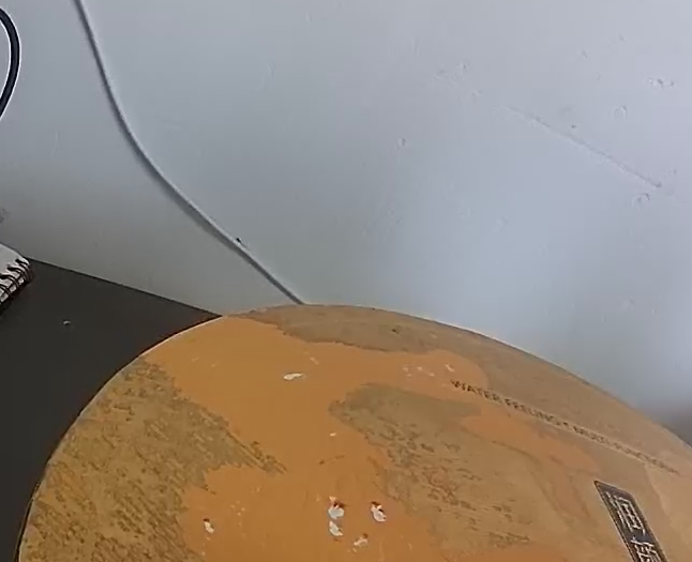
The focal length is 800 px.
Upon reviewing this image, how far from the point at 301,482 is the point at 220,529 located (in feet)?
0.097

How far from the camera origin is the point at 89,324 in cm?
41.1

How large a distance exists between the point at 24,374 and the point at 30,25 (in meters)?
0.200

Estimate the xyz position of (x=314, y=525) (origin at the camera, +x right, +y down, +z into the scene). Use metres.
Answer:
(-0.006, 0.052, 0.164)

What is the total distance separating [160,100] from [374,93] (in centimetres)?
11.9

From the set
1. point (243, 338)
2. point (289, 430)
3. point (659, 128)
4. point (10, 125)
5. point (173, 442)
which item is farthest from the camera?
point (659, 128)

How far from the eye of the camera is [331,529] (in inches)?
6.51

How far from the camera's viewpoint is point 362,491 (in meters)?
0.183

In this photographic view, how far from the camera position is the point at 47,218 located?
1.468 feet

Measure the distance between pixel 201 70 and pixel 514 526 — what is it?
31.9cm

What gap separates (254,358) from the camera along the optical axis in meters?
0.217

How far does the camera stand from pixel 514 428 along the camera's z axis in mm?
250

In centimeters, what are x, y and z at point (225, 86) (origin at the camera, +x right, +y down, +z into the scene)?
(-6.4, -11.2, 43.7)

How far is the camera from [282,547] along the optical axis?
6.03 inches

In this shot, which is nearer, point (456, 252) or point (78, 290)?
point (78, 290)

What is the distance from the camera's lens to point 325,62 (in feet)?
1.441

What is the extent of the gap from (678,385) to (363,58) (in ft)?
1.057

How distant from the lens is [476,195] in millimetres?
479

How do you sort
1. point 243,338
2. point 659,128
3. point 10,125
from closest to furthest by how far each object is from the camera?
point 243,338, point 10,125, point 659,128

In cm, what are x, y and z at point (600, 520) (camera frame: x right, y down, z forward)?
(7.9, 6.9, 22.6)

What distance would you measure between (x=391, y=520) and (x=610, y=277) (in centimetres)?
37.7

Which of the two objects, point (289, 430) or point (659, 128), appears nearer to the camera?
point (289, 430)

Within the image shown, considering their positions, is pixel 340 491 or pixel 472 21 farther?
pixel 472 21
